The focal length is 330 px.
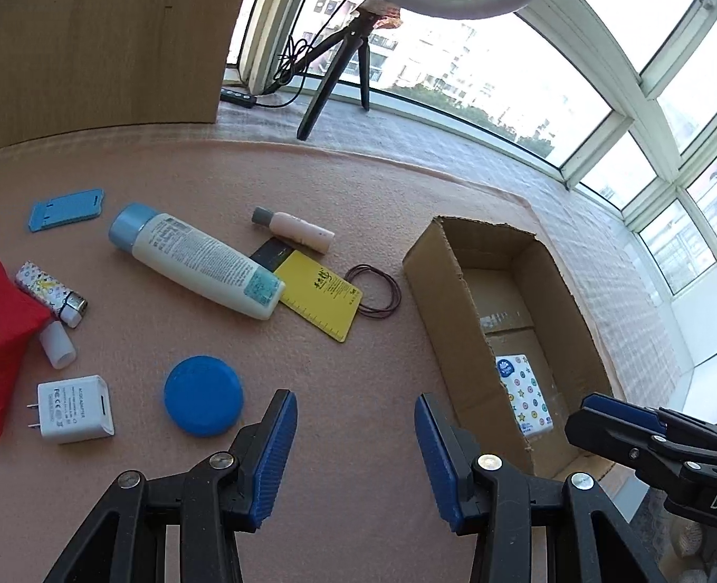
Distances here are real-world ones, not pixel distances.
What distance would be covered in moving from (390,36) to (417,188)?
0.32 metres

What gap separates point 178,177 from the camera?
266mm

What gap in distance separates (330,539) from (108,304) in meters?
0.22

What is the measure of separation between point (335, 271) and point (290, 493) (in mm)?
177

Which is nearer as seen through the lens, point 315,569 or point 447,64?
point 315,569

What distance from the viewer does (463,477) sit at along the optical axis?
0.07 m

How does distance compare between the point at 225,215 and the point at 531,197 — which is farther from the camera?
the point at 531,197

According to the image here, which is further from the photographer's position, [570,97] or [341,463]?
[570,97]

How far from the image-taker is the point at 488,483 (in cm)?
6.5

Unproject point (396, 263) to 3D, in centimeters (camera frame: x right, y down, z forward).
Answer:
(3.6, -2.7, 30.9)

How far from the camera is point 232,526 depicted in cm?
5.8

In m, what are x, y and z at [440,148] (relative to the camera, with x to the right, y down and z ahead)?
(0.147, -0.258, 0.531)

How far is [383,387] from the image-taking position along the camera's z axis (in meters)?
0.23

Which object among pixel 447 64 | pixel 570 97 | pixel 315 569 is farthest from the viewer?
pixel 570 97

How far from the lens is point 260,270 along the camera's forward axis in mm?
223

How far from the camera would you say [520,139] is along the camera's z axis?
704 millimetres

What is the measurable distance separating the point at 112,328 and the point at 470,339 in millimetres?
253

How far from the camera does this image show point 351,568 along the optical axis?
149 mm

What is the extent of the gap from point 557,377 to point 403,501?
0.756ft

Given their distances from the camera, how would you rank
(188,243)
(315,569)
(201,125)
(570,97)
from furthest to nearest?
(570,97)
(201,125)
(188,243)
(315,569)

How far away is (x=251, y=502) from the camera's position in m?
0.06

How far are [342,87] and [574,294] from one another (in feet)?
1.70

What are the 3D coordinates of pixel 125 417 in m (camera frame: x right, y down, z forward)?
(-0.143, 0.075, 0.150)
